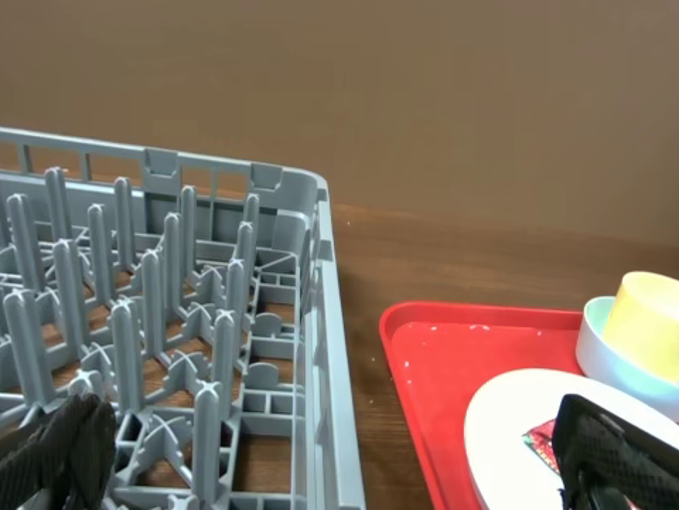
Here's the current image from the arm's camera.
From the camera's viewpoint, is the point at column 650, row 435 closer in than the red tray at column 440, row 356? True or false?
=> true
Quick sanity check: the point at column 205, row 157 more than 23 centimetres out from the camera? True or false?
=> true
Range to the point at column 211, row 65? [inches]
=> The depth is 21.1 inches.
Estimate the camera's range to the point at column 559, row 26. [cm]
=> It's roughly 53.6 centimetres from the lens.
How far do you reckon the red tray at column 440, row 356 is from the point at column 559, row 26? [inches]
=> Somewhere around 16.6 inches.
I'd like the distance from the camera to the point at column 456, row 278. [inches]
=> 19.9 inches or so.
